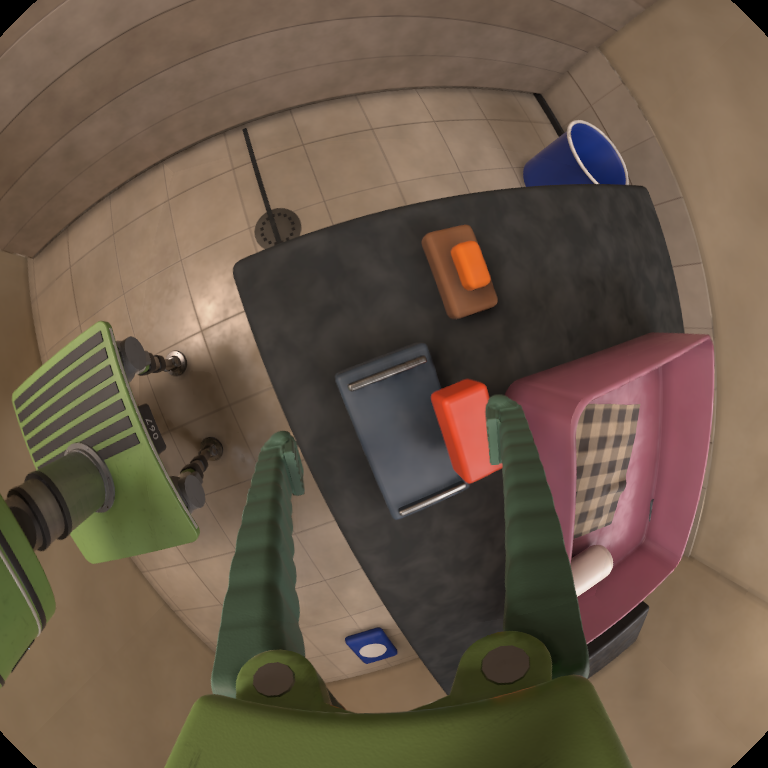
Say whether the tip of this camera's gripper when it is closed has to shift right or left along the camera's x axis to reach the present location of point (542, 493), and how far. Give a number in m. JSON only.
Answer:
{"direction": "right", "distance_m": 0.051}

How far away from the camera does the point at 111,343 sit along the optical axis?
0.513 meters

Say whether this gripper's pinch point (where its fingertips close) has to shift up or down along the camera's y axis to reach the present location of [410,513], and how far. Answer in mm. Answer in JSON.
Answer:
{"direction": "down", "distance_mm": 106}

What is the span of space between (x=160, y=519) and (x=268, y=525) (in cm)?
74.1

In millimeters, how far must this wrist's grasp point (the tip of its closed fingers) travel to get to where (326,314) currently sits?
161

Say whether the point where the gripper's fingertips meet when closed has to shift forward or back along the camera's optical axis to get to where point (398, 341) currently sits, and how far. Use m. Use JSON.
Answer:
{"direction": "forward", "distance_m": 0.109}

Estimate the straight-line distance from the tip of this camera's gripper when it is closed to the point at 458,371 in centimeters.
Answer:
15.9

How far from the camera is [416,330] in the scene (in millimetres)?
340

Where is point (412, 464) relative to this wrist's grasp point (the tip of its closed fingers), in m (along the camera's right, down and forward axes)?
(0.025, 0.045, 0.096)

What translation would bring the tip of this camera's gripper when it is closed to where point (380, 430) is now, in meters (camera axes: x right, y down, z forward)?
(-0.010, 0.006, 0.085)

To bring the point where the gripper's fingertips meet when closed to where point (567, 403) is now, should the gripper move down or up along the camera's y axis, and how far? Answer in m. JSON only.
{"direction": "up", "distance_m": 0.023}

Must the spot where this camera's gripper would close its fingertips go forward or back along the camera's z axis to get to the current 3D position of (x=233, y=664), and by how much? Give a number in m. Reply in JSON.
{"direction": "back", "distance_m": 0.185}

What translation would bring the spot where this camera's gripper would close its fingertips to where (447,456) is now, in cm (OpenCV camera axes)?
(6.4, 3.8, 10.2)

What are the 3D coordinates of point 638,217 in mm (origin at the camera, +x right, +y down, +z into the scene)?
(476, -312, 386)

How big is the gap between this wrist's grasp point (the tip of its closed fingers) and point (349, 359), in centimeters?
12.9

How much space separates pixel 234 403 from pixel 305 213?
2.494ft

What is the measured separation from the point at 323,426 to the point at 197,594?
156.8cm

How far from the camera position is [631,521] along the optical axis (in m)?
0.461

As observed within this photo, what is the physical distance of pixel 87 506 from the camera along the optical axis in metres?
0.440

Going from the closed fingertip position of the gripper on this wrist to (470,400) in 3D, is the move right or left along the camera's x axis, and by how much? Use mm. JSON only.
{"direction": "right", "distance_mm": 69}
